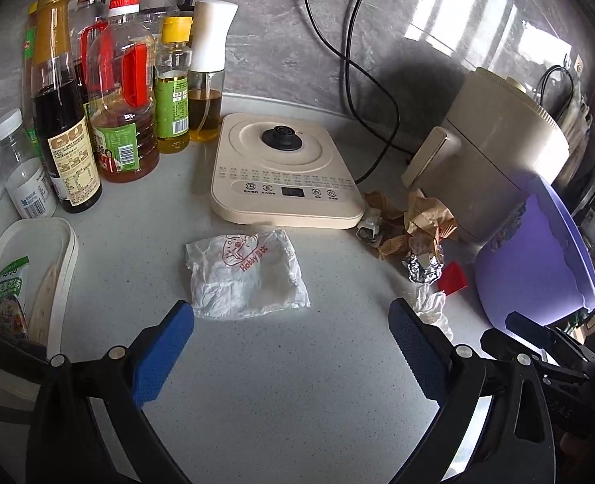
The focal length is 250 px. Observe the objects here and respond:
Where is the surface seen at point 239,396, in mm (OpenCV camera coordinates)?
(-42, 115, 154)

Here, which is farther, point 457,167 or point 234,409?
point 457,167

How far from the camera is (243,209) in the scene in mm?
229

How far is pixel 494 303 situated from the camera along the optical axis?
9.43 inches

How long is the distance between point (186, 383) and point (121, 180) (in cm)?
23.9

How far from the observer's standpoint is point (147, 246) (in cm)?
20.5

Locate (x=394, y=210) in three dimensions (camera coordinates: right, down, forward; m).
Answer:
(0.120, -0.038, 0.287)

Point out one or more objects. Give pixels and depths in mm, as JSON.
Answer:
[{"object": "speckled countertop", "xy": [273, 376], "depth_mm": 171}, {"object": "cream induction hob", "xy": [285, 168], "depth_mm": 286}]

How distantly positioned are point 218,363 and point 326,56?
42.9cm

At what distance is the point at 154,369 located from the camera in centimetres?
6.8

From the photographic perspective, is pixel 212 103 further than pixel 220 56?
Yes

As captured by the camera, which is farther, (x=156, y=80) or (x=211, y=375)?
(x=156, y=80)

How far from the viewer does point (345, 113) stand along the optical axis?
1.306 feet

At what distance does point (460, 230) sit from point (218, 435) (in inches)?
15.99

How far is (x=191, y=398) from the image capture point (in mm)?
142

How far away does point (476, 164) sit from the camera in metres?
0.273

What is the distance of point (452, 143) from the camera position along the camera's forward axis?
0.274 meters

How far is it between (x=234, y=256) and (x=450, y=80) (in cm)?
49.4
